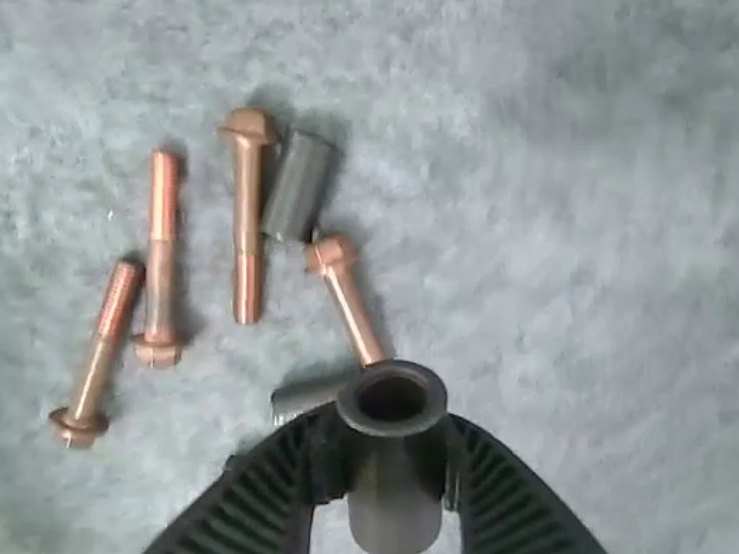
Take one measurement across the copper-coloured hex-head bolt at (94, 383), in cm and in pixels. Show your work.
Physical size ~ 6.9 cm
Endpoints: (68, 445), (142, 275)
Apparent size = sqrt((142 - 68)**2 + (445 - 275)**2) = 185 px
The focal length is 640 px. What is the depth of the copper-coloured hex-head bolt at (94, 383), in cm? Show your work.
Depth = focal length * physical size / apparent size = 640 * 6.9 / 185 = 23.9 cm
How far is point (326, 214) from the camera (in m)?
0.225
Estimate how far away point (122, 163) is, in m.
0.221
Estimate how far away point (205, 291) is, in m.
0.234
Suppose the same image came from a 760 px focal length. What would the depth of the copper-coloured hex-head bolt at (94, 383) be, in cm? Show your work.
Depth = focal length * physical size / apparent size = 760 * 6.9 / 185 = 28.3 cm
